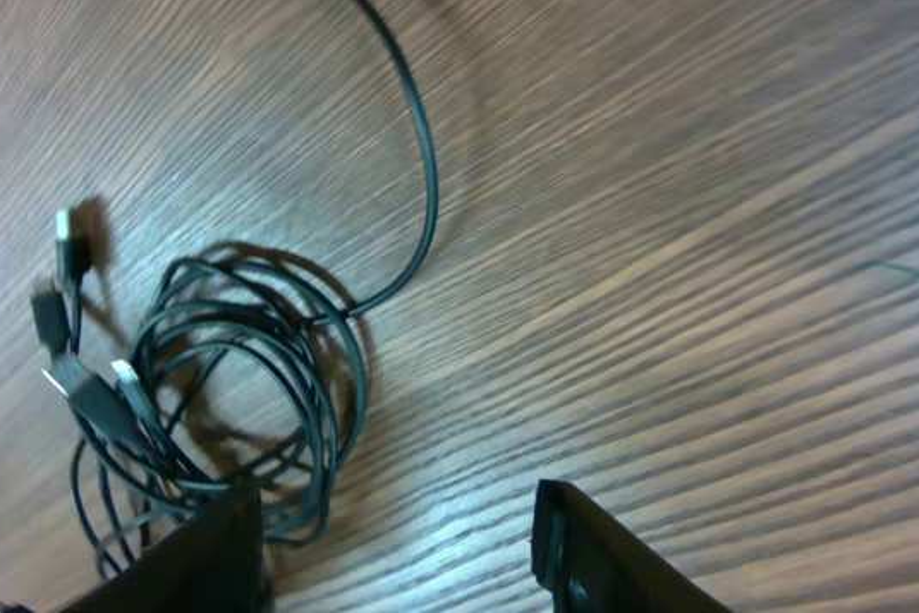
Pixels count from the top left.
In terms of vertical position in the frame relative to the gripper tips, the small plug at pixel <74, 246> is further up.
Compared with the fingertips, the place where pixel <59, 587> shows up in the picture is lower.
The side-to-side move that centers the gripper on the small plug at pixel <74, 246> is 13.8 centimetres to the left.
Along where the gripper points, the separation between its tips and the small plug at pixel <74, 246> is 14.4 centimetres.
